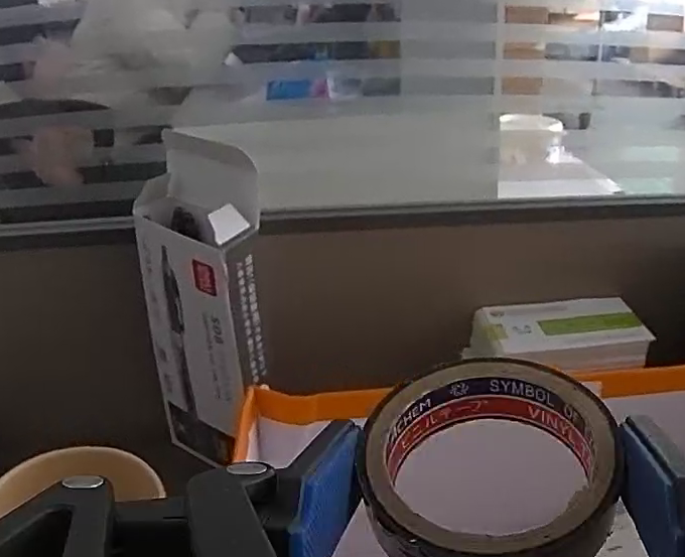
What's the camera depth reading for pixel (311, 375)? No need to be exact. Use a full sentence. Judging by eye, pixel (311, 375) is 45 cm from the camera.
What's the camera depth reading for pixel (451, 154)? No need to be exact. Use a full sentence. Pixel (451, 154) sits 41 cm from the camera.
Is pixel (675, 422) nearer to the point the photo was taken from than pixel (437, 286)? True or false? True.
Has pixel (0, 45) got more than 20 cm of space between it and the camera? True or false? True.
Depth reading at pixel (141, 106)? No need to be exact. Use a full sentence. In camera coordinates, pixel (141, 106) has a depth of 39 cm.
